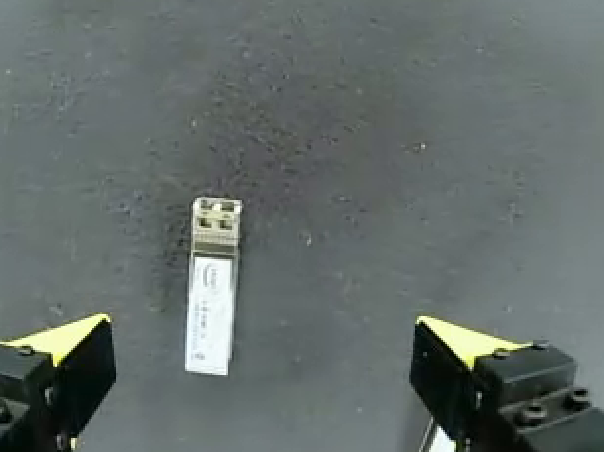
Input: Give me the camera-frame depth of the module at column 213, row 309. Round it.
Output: 12 cm
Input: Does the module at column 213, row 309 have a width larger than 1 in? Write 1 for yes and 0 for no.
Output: 0
